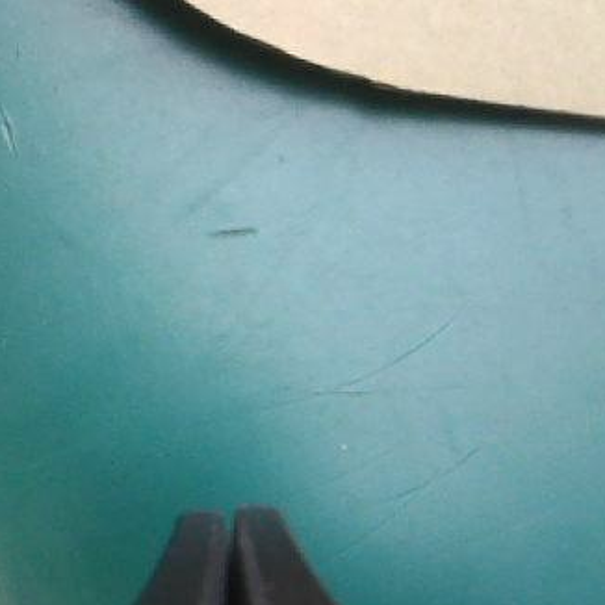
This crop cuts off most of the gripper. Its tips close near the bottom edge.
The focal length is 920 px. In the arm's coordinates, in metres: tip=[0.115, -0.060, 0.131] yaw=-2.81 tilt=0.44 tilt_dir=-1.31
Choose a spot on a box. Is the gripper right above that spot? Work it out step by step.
Box: at (472, 12)
Where the gripper would land: (221, 520)
Gap right in the picture ~ 0.055 m
Gap up in the picture ~ 0.104 m
Picture right, in the arm's axes = (cos(yaw), sin(yaw)) = (cos(-2.81), sin(-2.81)) = (-0.946, -0.326)
Picture up, in the arm's axes = (-sin(yaw), cos(yaw)) = (0.326, -0.946)
Move = gap right * picture right + gap up * picture up = 0.055 * (-0.946, -0.326) + 0.104 * (0.326, -0.946) = (-0.018, -0.116) m
Target = tip + move = (0.115, -0.060) + (-0.018, -0.116) = (0.097, -0.176) m
Length of the move = sqrt((-0.018)**2 + (-0.116)**2) = 0.117 m
Lined up (within 0.02 m)? 0.117 >= 0.02, so no
